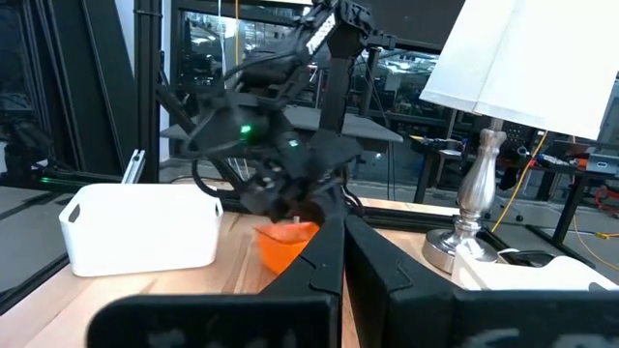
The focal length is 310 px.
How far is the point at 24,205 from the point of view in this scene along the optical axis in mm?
2134

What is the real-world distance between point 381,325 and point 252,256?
46.2cm

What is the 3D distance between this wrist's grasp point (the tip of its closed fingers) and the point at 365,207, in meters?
0.636

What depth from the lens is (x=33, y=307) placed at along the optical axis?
0.341m

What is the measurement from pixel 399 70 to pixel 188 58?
2.355 meters

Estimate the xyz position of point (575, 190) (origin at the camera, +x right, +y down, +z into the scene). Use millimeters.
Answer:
(2262, 147, 2698)

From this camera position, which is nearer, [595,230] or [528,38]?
[528,38]

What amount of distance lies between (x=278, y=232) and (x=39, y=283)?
29.4cm

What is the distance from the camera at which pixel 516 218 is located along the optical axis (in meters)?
3.302

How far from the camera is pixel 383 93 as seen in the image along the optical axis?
3522 mm

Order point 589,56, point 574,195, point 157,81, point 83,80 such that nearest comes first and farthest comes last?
point 589,56 < point 157,81 < point 83,80 < point 574,195

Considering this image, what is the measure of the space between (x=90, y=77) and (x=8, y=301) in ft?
8.612

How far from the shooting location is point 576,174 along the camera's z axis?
2.408 meters

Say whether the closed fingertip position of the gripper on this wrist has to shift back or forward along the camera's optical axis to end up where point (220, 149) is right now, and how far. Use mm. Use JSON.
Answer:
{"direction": "forward", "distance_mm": 230}

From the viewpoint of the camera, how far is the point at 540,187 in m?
3.724

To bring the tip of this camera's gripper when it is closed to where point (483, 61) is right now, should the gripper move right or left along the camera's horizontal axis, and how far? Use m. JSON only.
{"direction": "right", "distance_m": 0.222}

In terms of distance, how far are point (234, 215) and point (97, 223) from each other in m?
0.275

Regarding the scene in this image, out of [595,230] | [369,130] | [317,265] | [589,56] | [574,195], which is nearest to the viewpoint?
[317,265]

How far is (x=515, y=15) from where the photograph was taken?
1.351 ft

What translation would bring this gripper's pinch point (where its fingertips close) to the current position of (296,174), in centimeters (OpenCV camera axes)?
(-3.3, -1.8, 25.3)

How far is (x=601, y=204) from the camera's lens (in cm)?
359.9

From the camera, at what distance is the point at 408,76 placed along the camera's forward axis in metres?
3.490

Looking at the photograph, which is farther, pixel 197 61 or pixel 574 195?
pixel 197 61

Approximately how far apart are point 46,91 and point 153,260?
2479 mm

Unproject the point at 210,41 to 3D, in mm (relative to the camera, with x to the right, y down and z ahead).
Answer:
(-1154, -1450, 3388)

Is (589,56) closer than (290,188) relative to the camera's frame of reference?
No

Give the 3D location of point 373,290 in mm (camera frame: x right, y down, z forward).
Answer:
(13, 26, 68)
